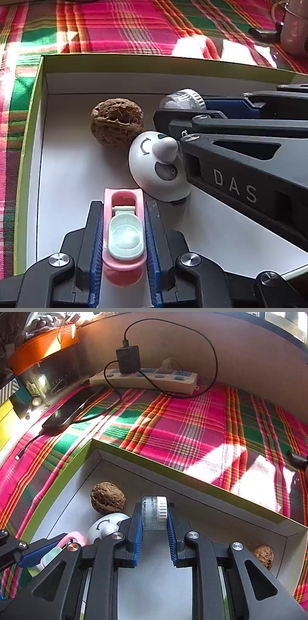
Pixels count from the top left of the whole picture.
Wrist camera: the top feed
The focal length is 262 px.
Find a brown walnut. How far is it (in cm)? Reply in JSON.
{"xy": [117, 121], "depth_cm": 14.2}
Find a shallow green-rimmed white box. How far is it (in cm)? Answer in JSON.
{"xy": [33, 126], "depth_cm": 13.4}
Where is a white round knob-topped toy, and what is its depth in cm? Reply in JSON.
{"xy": [159, 166], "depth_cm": 12.8}
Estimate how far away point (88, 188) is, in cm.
14.2
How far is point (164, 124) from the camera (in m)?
0.155
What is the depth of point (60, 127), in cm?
16.5
